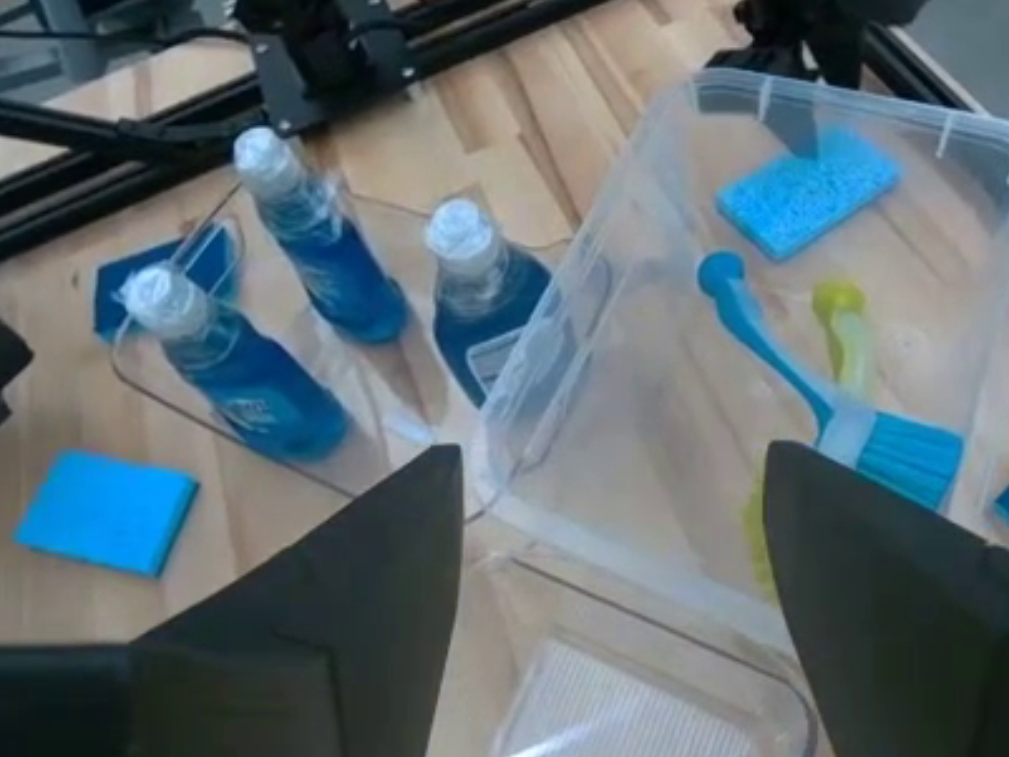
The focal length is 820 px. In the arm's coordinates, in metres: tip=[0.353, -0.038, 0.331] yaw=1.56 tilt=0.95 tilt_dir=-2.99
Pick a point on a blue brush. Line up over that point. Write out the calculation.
Blue brush: pixel (907, 453)
Going straight down, the gripper lands at: (713, 755)
Error right in the image ≈ 0.080 m
Error up in the image ≈ 0.079 m
Image right, in the arm's axes = (cos(yaw), sin(yaw)) = (cos(1.56), sin(1.56)) = (0.011, 1.000)
Image up, in the arm's axes = (-sin(yaw), cos(yaw)) = (-1.000, 0.011)
Move = error right × image right + error up × image up = 0.080 × (0.011, 1.000) + 0.079 × (-1.000, 0.011) = (-0.078, 0.081) m
Goal = tip + move = (0.353, -0.038) + (-0.078, 0.081) = (0.275, 0.043) m
Length of the move = √((-0.078)² + 0.081²) = 0.112 m
Lined up before moving (within 0.02 m)? 0.112 ≥ 0.02, so no
